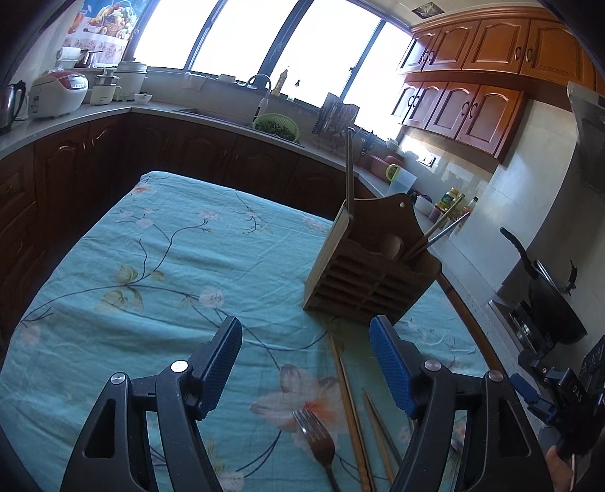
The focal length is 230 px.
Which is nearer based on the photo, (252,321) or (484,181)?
(252,321)

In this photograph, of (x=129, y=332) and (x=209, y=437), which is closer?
(x=209, y=437)

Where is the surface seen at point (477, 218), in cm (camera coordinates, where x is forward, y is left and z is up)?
(90.2, -83.6, 19.5)

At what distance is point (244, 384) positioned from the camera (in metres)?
0.208

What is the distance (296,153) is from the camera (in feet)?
4.090

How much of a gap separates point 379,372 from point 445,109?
5.196ft

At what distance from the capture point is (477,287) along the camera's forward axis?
0.732 meters

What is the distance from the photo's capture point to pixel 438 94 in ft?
3.751

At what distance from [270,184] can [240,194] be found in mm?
843

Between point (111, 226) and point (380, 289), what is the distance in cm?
42.6

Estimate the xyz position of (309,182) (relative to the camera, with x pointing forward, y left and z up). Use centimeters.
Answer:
(135.8, -2.5, 46.1)

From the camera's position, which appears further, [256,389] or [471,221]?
[471,221]

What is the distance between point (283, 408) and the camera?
0.668 ft

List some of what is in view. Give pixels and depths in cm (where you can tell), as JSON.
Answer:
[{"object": "wooden utensil holder", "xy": [372, 265], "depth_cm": 29.0}, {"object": "black pan", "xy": [551, 302]}, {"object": "teal floral cloth", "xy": [151, 265], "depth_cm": 27.0}, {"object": "metal fork", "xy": [316, 435], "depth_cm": 18.9}, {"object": "rice cooker", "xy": [57, 95]}]

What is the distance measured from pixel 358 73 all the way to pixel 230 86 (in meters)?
1.067

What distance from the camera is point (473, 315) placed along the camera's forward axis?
489mm

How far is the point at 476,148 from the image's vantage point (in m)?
0.869

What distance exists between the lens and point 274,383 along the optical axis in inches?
8.80
